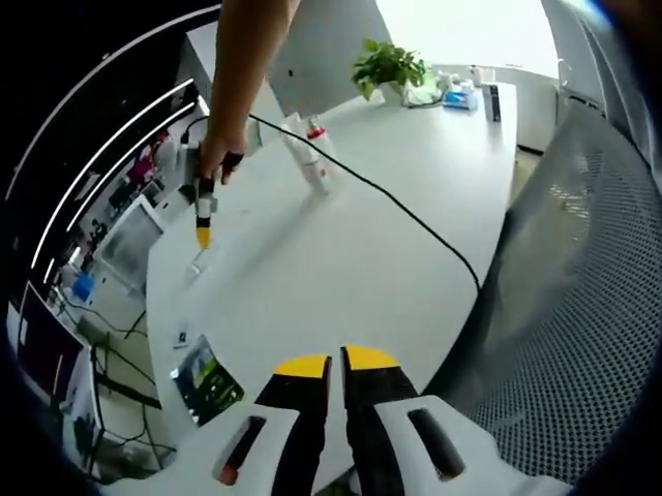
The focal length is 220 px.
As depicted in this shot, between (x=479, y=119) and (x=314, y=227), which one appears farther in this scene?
(x=479, y=119)

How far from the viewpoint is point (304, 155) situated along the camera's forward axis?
1.345 ft

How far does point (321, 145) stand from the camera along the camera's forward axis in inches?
16.73

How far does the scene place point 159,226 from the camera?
91.7 cm

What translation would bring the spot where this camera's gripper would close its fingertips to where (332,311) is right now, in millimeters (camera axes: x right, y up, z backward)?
(0, -30, -146)

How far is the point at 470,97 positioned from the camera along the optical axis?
570 millimetres

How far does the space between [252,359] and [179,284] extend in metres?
0.354

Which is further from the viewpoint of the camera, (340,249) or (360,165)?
(360,165)

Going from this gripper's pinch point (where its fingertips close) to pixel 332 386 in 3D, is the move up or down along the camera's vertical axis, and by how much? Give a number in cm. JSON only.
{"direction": "down", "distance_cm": 10.0}

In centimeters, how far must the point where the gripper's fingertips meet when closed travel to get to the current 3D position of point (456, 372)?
15.0

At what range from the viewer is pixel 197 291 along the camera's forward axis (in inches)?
15.94

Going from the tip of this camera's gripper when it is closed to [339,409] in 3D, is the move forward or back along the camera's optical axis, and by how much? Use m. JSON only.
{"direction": "forward", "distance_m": 0.058}

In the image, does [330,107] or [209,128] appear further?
[330,107]

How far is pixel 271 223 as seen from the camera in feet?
1.541

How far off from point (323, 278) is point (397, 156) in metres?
0.361

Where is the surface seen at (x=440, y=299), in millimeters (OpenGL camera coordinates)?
(122, -60, -228)

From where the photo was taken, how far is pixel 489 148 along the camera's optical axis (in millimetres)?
393

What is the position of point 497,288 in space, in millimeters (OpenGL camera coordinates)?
(192, -49, -205)

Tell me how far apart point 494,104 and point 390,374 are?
0.780 m

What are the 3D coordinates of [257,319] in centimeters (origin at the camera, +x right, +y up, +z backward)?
(-11.6, -10.8, -30.1)

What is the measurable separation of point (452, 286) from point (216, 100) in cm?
38.9

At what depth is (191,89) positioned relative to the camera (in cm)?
349.9

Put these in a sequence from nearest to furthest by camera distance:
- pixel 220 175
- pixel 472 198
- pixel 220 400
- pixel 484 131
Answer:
pixel 220 400
pixel 472 198
pixel 220 175
pixel 484 131

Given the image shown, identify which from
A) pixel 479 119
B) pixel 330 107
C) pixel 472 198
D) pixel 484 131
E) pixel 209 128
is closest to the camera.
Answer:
pixel 209 128

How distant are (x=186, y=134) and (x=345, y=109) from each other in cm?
111.4

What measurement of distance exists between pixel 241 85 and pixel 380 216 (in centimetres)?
29.5

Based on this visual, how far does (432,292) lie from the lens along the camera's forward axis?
9.37 inches
